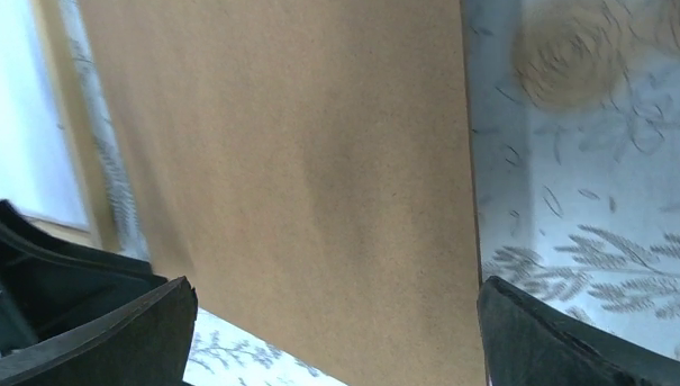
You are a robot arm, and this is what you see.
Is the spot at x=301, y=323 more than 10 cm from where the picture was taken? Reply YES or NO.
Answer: YES.
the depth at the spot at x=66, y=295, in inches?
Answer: 11 in.
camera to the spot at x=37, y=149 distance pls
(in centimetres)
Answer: 45 cm.
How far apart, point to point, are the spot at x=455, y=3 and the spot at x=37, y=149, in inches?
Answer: 17 in.
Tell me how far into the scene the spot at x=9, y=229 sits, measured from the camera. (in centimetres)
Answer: 26 cm.
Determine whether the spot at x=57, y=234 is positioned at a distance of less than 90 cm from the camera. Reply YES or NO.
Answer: YES.
